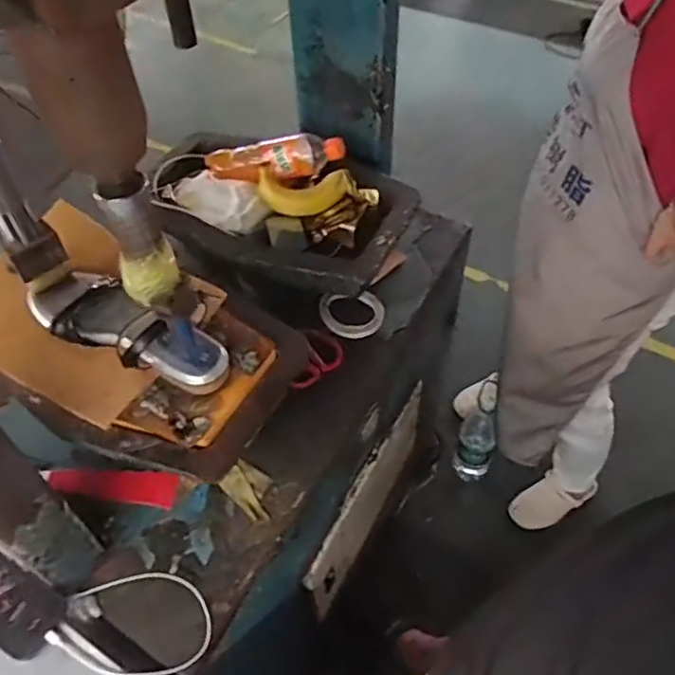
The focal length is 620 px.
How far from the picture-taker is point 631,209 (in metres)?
0.86

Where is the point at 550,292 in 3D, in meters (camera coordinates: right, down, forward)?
(0.359, -0.076, 1.041)

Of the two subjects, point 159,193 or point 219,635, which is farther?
point 159,193

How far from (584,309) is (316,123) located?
0.55 metres

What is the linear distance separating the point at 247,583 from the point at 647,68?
0.79 metres

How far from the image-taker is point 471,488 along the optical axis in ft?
5.34

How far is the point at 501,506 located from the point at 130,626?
1101 millimetres

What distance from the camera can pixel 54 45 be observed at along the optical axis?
1.223ft

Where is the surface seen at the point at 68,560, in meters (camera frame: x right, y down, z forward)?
(-0.299, 0.249, 0.687)

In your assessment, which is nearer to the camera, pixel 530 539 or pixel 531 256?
pixel 531 256

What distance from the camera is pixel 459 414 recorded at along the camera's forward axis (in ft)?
5.94

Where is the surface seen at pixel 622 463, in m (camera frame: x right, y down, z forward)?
(0.739, 0.326, 1.601)

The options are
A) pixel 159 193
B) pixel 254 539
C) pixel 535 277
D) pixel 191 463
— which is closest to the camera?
pixel 191 463

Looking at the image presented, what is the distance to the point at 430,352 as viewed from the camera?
4.614ft

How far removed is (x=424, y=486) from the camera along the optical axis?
1.60 metres

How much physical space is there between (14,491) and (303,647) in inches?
38.62

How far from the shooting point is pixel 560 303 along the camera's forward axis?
1042 millimetres

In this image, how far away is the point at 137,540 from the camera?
785 millimetres

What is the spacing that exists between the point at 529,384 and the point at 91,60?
100.5 cm

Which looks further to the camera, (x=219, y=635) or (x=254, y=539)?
(x=254, y=539)

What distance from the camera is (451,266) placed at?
112.8 centimetres

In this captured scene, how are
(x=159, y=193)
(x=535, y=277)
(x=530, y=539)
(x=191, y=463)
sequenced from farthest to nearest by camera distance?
(x=530, y=539)
(x=535, y=277)
(x=159, y=193)
(x=191, y=463)

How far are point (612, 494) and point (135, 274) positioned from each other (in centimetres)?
137.8
